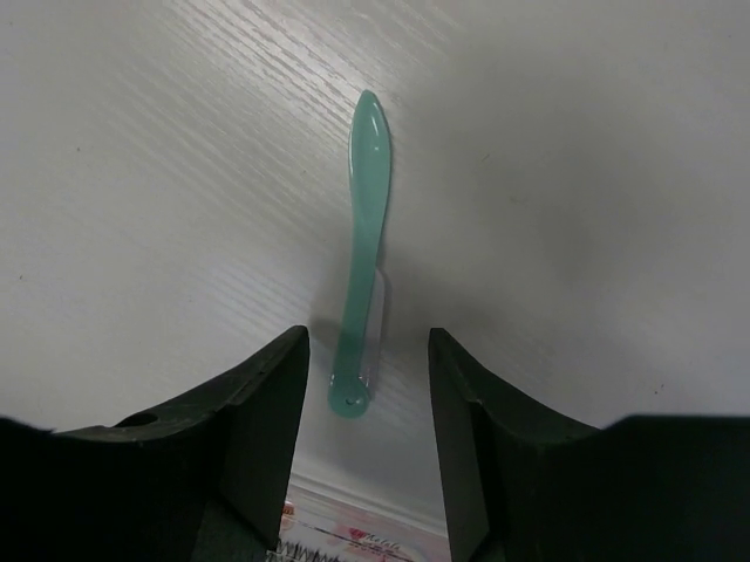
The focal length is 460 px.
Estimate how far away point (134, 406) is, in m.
0.170
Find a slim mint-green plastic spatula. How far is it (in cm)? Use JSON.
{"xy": [368, 137], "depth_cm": 13.3}
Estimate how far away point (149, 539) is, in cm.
5.6
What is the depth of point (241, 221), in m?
0.145
